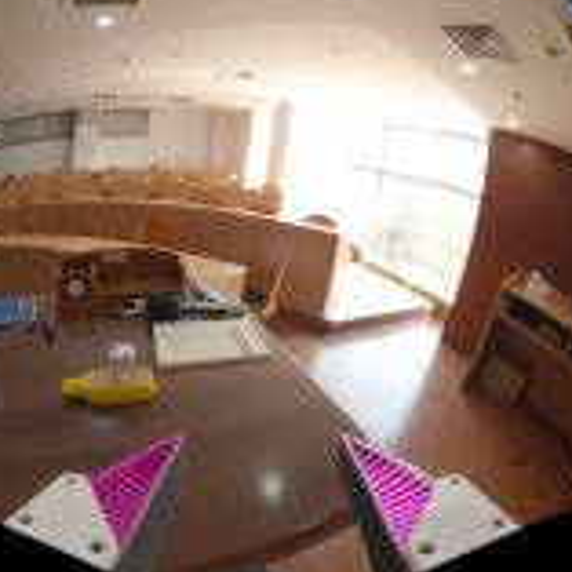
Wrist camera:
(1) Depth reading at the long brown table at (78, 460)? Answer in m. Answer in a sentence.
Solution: The long brown table at (78, 460) has a depth from the camera of 0.35 m.
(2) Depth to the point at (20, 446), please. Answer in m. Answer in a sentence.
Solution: The camera is separated from the point at (20, 446) by 0.32 m.
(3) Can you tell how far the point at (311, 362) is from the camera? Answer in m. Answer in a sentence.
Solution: The distance from the camera to the point at (311, 362) is 2.52 m.
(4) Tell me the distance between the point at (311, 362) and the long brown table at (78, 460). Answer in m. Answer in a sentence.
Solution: Measured in 3D, the distance from the point at (311, 362) to the long brown table at (78, 460) is 2.26 m.
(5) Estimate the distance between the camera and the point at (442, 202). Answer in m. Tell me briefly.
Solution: The point at (442, 202) sits 3.87 m from the camera.
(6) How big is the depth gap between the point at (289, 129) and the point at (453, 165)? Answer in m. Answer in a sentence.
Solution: The camera's distance to the point at (289, 129) is greater than its distance to the point at (453, 165) by 1.77 m.
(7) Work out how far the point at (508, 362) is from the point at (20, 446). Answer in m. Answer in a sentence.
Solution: The direct distance between the point at (508, 362) and the point at (20, 446) works out to 3.30 m.
